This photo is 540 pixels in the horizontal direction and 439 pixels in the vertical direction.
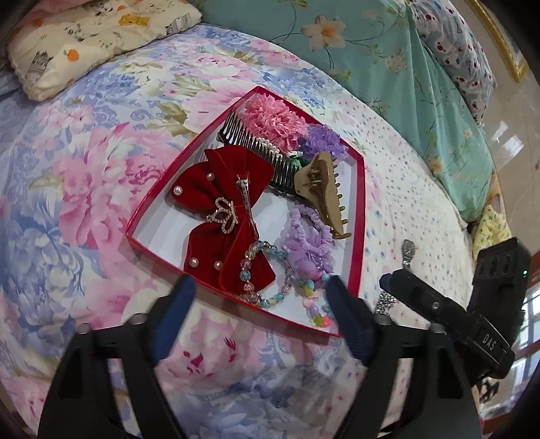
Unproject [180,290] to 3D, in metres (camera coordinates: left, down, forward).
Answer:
(0.039, 0.033, 0.092)

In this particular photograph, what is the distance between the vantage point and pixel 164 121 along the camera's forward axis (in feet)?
0.675

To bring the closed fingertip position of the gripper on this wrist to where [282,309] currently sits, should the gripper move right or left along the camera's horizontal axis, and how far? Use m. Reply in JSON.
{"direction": "right", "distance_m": 0.021}

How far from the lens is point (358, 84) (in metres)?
0.414

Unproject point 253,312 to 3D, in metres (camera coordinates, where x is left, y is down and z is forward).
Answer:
(0.006, 0.076, 0.166)

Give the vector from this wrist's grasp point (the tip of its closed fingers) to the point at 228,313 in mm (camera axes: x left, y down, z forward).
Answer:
(25, 39, 26)

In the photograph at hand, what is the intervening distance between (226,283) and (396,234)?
32.9cm

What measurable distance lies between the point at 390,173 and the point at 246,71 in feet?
1.340

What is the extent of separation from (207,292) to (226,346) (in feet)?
0.153

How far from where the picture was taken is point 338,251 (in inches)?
9.35

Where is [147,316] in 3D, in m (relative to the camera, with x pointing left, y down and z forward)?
(0.048, 0.040, 0.072)

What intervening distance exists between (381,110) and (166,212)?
61.1 cm

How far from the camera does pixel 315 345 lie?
172mm

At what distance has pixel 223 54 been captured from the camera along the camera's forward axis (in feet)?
1.099

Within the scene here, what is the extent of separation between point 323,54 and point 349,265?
0.489 meters

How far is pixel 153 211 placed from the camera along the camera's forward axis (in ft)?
0.526

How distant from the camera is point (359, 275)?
202 millimetres

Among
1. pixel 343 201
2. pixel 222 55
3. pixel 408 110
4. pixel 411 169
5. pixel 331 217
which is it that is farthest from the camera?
pixel 411 169

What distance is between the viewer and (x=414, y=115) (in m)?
0.435

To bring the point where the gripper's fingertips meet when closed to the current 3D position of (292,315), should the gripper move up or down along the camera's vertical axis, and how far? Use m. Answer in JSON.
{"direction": "down", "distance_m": 0.052}

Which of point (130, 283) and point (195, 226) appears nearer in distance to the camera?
point (130, 283)

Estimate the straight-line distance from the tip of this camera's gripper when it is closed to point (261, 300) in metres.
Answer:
0.044

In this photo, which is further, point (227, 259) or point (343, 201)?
point (343, 201)

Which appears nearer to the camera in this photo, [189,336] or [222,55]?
[189,336]

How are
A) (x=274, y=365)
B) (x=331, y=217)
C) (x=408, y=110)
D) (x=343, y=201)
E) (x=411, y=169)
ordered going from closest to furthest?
(x=274, y=365)
(x=331, y=217)
(x=343, y=201)
(x=408, y=110)
(x=411, y=169)

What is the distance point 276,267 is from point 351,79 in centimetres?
51.4

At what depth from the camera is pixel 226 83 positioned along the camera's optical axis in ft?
0.954
